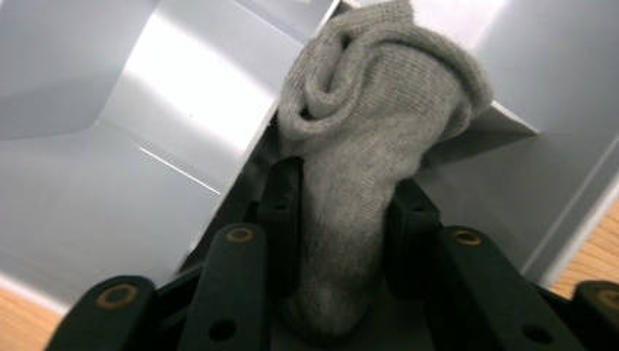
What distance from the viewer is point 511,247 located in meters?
0.070

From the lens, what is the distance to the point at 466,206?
8.8 centimetres

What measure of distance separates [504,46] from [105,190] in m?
0.142

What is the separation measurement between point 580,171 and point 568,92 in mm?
25

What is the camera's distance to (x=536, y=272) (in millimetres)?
62

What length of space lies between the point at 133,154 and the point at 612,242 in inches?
8.42

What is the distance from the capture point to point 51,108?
0.099 metres

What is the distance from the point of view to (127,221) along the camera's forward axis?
8.8cm

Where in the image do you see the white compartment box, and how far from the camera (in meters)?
[110, 167], 0.106 meters

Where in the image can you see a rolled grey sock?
[368,139]

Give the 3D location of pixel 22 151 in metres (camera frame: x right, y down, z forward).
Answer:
(-0.081, -0.007, 0.089)

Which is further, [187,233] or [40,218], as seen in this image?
[187,233]

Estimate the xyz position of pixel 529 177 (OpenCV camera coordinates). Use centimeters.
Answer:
(5.2, 0.1, 7.5)

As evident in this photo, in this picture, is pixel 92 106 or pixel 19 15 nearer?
pixel 19 15

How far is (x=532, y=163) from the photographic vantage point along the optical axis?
0.250 feet

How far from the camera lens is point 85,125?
11.9 cm

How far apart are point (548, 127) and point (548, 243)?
0.031 m

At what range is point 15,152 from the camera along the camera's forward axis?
0.283ft

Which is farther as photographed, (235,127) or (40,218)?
(235,127)
